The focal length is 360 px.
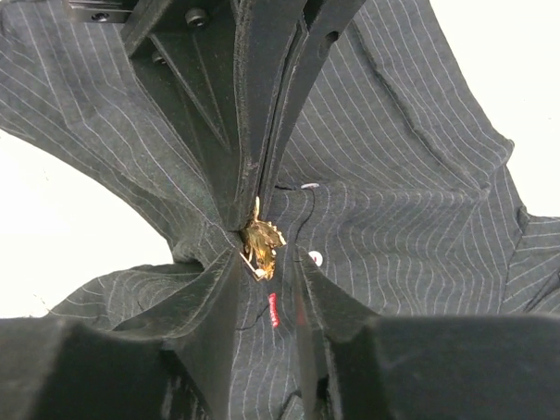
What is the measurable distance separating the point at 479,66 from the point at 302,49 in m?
0.312

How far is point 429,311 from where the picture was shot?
311mm

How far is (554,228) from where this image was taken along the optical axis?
331 millimetres

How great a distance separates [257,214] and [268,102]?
49mm

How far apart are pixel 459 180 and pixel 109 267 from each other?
319 mm

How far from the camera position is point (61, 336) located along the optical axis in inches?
1.35

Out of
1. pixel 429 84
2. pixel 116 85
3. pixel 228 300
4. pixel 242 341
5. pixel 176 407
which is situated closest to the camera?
pixel 176 407

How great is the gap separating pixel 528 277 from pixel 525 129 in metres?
0.140

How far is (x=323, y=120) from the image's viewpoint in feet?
1.072

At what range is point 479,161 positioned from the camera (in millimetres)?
327

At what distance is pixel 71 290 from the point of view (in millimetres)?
311

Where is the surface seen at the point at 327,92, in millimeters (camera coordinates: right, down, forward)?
(43, -106, 329)

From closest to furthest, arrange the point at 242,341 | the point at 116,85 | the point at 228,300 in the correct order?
the point at 228,300
the point at 242,341
the point at 116,85

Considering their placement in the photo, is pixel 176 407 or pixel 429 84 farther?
pixel 429 84

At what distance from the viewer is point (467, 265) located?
0.323 metres

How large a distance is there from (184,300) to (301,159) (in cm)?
24.5

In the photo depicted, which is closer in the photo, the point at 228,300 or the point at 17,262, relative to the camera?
the point at 228,300

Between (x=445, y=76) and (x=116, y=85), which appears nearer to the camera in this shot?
(x=116, y=85)

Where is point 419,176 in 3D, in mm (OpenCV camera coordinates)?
(126, -31, 327)

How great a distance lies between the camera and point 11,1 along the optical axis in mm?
318

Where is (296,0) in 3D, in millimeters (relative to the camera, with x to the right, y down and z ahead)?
(4, -52, 90)

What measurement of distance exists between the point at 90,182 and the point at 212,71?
241 mm

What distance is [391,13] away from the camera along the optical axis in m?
0.333
